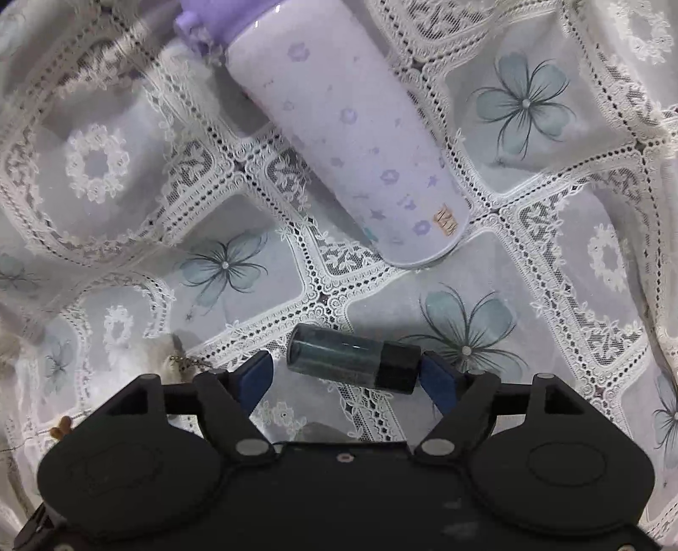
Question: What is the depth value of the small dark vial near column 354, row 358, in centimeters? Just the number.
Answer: 13.0

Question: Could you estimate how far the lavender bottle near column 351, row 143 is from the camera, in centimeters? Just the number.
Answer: 12.8

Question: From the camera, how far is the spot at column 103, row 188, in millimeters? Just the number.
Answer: 134

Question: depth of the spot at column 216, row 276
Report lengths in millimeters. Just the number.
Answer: 217

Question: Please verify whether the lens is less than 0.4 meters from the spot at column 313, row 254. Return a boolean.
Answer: True

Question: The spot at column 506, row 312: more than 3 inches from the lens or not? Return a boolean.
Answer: True

